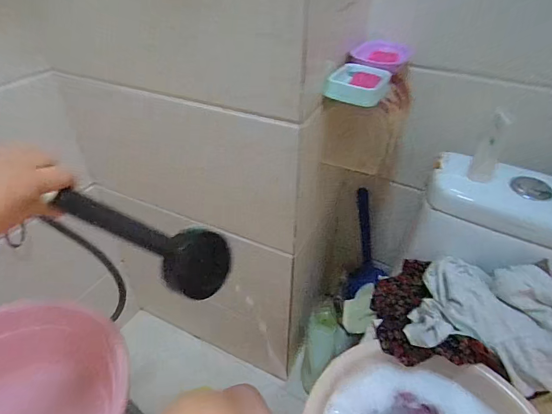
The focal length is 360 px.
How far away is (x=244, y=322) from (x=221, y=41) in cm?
83.1

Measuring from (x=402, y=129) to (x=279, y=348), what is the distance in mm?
784

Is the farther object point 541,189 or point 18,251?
point 18,251

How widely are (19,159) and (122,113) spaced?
60.0 cm

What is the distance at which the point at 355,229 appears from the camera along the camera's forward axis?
109.6 centimetres

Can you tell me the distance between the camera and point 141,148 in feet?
3.024

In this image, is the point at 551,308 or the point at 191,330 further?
the point at 191,330

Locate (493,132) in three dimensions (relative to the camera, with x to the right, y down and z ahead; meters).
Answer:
(0.540, -0.186, 0.920)

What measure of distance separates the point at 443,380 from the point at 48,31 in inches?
38.97

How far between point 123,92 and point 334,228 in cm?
70.8

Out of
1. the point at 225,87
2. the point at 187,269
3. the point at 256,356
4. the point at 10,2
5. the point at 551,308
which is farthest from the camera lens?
the point at 256,356

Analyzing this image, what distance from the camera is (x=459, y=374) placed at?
605 millimetres

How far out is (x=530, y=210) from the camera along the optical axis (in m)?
0.691

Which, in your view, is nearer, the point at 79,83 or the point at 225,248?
the point at 225,248

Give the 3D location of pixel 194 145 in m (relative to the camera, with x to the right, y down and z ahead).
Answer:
(-0.211, -0.159, 0.935)

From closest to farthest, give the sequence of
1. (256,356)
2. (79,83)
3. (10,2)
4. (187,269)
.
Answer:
(187,269) < (10,2) < (79,83) < (256,356)

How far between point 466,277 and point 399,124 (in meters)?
0.297

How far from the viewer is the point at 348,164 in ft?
2.310

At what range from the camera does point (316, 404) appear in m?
0.551

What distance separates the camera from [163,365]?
1.122 meters

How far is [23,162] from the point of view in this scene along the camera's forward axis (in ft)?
1.039

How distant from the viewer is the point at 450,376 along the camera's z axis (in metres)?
0.616

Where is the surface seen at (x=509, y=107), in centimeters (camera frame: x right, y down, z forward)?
(55.0, -23.5, 87.2)
